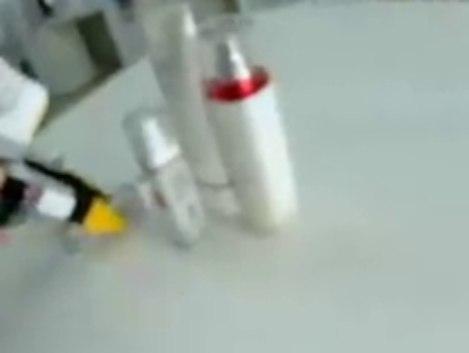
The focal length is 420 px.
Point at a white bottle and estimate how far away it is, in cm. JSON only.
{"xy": [242, 106], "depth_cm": 27.5}
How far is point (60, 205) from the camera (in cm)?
32.7
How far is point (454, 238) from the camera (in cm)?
27.3
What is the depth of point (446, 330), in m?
0.22
